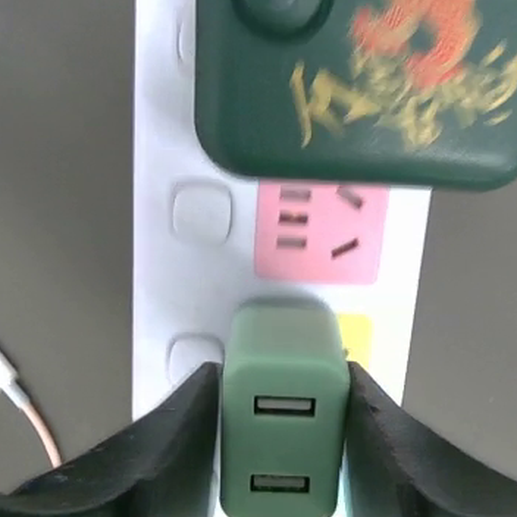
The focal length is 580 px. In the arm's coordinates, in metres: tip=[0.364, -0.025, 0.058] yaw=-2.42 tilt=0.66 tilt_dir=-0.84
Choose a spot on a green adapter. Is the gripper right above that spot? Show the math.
Green adapter: at (287, 379)
Where the gripper would land: (280, 373)
Gap right in the image ≈ 0.002 m
Gap up in the image ≈ 0.009 m
Image right, in the arm's axes = (cos(yaw), sin(yaw)) = (cos(-2.42), sin(-2.42)) = (-0.751, -0.661)
Image up, in the arm's axes = (-sin(yaw), cos(yaw)) = (0.661, -0.751)
Move = gap right × image right + gap up × image up = 0.002 × (-0.751, -0.661) + 0.009 × (0.661, -0.751) = (0.004, -0.008) m
Target = tip + move = (0.364, -0.025) + (0.004, -0.008) = (0.368, -0.033) m
Length of the move = √(0.004² + (-0.008)²) = 0.009 m
Lined up (within 0.02 m)? 0.009 < 0.02, so yes
